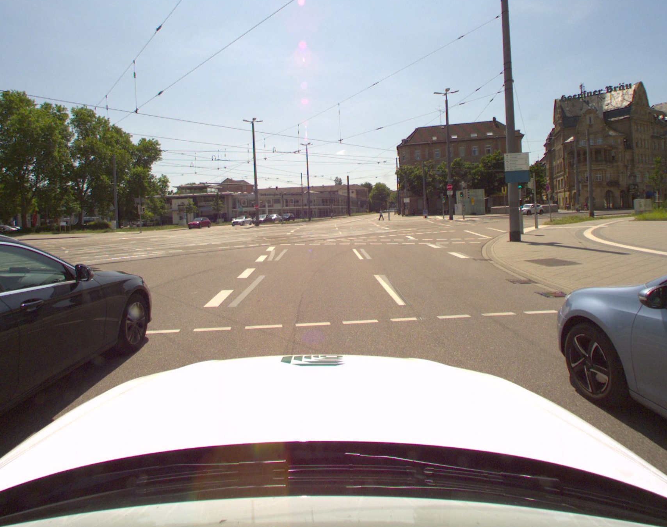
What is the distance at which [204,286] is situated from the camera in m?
8.21

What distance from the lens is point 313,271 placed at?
32.9ft

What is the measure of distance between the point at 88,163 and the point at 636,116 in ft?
357

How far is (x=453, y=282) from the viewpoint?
8.48m

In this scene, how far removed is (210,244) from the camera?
18.5 m

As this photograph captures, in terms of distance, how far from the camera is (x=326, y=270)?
10.2 metres

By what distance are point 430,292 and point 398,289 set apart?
0.70 metres

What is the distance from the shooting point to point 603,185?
7450cm

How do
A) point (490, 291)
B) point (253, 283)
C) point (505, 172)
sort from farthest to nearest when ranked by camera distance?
point (505, 172) > point (253, 283) > point (490, 291)

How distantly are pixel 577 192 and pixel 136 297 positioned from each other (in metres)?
94.2

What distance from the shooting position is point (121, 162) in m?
57.6

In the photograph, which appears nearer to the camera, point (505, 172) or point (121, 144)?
point (505, 172)

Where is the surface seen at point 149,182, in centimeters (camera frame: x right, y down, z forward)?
(-3356, -1433, 6542)

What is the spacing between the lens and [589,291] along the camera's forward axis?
3.47 m

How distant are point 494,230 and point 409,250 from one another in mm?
11827

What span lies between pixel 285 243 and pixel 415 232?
28.4 feet

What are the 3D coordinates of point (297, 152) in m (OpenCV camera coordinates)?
(-2.44, -7.37, 24.71)

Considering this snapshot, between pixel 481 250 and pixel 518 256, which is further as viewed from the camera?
pixel 481 250

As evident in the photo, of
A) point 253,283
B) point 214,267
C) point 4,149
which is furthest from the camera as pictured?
point 4,149

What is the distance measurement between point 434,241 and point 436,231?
5.85 m

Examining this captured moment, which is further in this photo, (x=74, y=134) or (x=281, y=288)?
(x=74, y=134)

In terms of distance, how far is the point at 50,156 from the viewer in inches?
1844

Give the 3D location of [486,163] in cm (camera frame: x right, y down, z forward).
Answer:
(2801, -1835, 7039)
